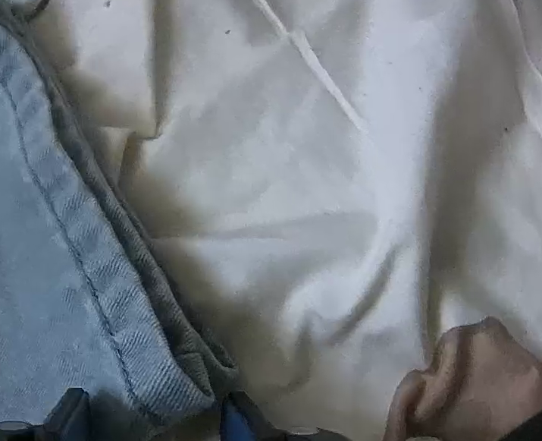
the surface at (268, 127)–the surface at (304, 368) distance: 3.2 inches.
range to the stitched hem at (80, 211): 6.9 inches.
the surface at (227, 240) distance from viewpoint: 7.2 inches.
